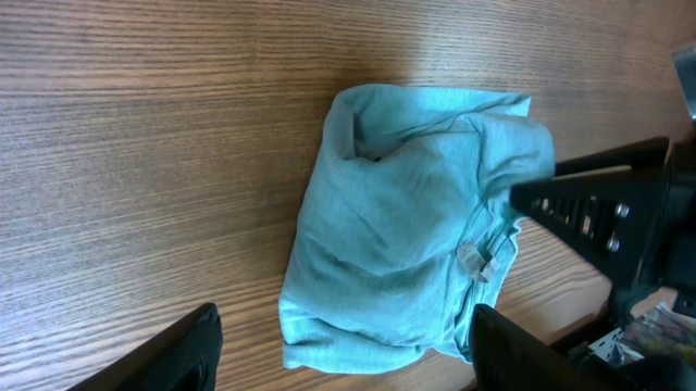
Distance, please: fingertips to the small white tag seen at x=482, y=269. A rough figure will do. Approx. 0.20 m
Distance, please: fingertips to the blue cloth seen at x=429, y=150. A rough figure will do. Approx. 0.16 m
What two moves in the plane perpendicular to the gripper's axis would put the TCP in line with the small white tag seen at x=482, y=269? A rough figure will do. 0.10 m right, 0.10 m down
